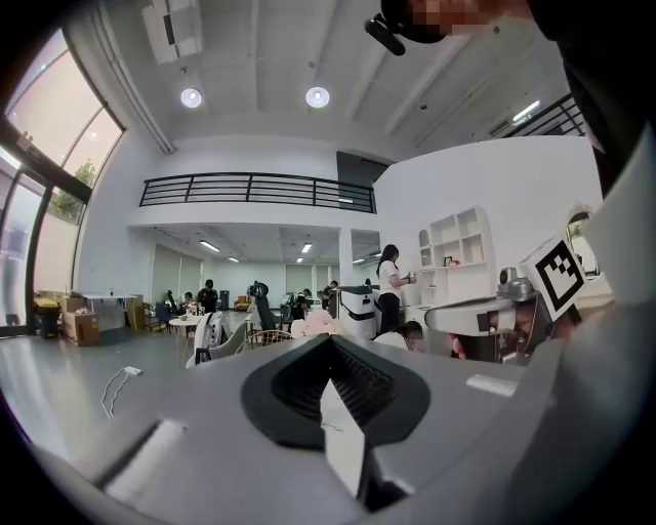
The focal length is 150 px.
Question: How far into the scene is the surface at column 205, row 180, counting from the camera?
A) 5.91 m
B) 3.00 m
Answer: B)

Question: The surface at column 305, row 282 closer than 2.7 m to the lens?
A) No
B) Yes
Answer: A)

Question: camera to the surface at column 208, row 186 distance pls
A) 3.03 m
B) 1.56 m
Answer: A)

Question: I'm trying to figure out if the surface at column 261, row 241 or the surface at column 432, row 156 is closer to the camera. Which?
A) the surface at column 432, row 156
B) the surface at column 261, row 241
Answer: A)

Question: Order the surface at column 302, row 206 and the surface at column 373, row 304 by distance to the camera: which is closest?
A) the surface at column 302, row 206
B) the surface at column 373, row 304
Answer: B)

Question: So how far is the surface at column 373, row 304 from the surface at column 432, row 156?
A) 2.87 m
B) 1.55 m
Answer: A)

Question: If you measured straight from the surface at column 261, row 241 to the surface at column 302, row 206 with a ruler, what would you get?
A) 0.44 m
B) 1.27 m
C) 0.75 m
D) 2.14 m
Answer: D)

